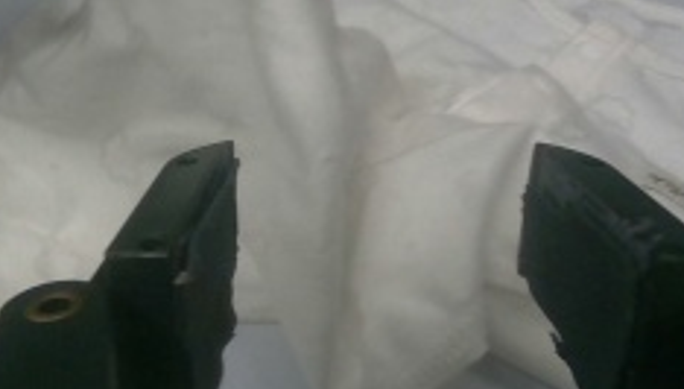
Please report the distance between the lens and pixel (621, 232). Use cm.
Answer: 7.5 cm.
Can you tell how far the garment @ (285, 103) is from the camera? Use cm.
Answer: 13.5 cm.
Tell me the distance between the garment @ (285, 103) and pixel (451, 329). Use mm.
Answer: 63 mm.
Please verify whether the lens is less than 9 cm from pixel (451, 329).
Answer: Nope.
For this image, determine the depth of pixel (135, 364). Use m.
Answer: 0.071 m.
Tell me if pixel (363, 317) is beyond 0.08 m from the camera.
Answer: Yep.
